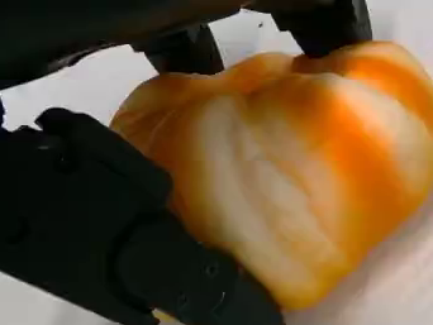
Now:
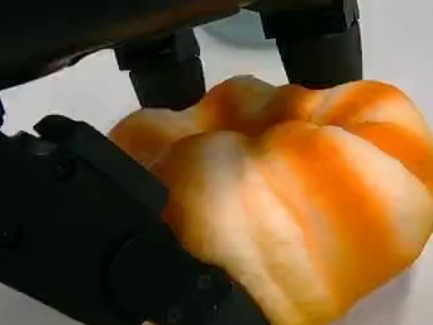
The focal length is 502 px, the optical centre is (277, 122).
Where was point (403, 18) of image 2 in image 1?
out of view
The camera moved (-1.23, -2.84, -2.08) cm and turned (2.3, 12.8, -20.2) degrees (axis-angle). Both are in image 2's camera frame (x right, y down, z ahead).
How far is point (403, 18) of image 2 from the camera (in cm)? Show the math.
Same point in image 1: out of view, so can't triangulate
Depth ≈ 28.0 cm
